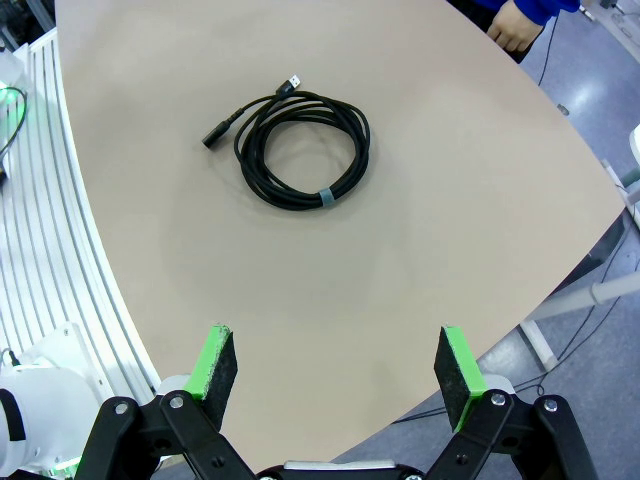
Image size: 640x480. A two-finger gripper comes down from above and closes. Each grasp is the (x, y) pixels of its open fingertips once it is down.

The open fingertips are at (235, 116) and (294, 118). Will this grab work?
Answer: No

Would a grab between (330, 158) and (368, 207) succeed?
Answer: Yes

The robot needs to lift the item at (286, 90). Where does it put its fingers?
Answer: [[245, 102], [284, 134]]

